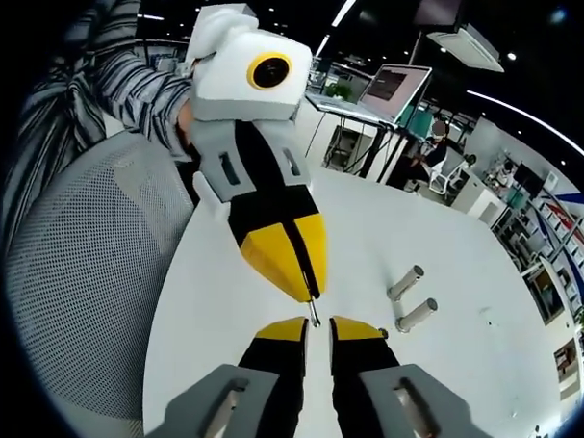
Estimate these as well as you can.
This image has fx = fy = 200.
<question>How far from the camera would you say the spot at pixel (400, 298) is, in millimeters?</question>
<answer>256 mm, roughly.</answer>
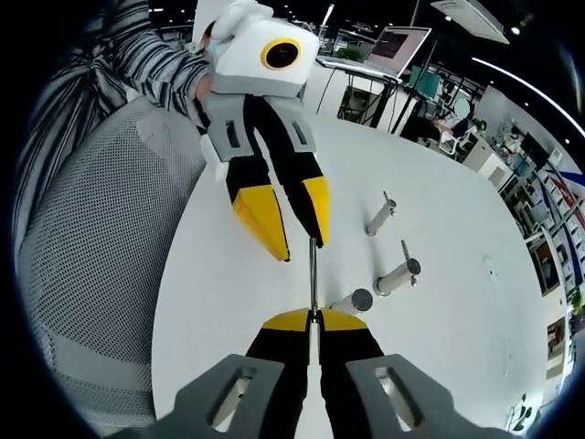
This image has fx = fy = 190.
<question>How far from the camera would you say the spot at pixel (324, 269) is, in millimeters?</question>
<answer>219 mm, roughly.</answer>
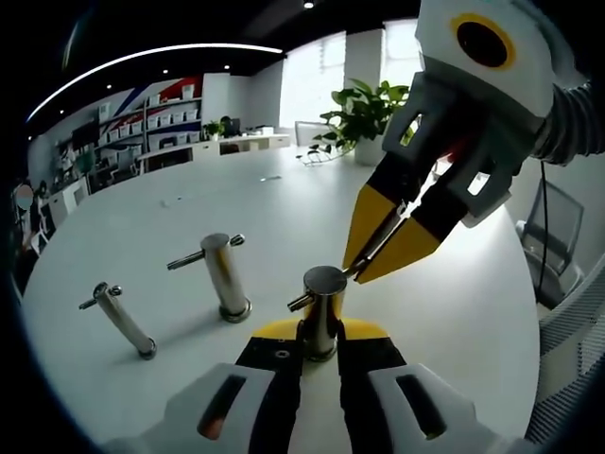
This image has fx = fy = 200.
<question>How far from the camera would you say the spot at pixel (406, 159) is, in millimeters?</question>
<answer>92 mm, roughly.</answer>
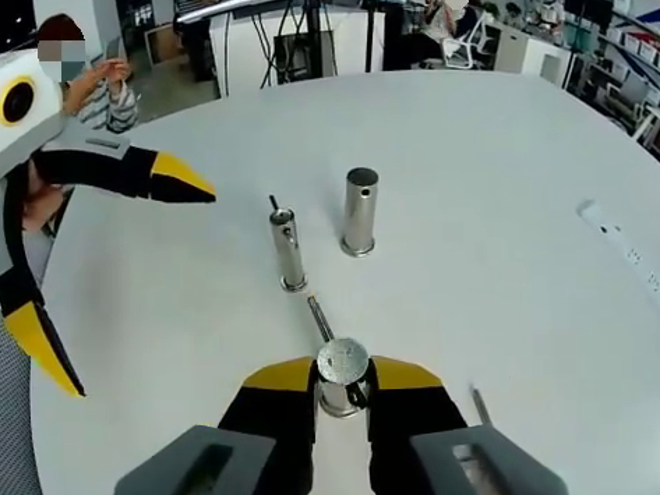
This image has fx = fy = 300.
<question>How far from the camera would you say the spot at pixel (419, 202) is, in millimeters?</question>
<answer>254 mm, roughly.</answer>
